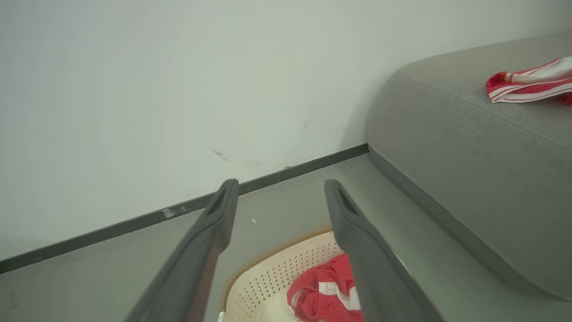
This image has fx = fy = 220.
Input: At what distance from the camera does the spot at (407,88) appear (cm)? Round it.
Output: About 52 cm.
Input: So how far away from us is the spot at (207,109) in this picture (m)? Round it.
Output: About 0.51 m.
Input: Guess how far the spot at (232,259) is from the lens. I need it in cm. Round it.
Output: About 54 cm.
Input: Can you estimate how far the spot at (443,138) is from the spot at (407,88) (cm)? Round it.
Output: About 15 cm.
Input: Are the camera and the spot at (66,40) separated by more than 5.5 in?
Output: Yes.
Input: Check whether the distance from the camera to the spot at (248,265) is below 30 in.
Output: Yes.
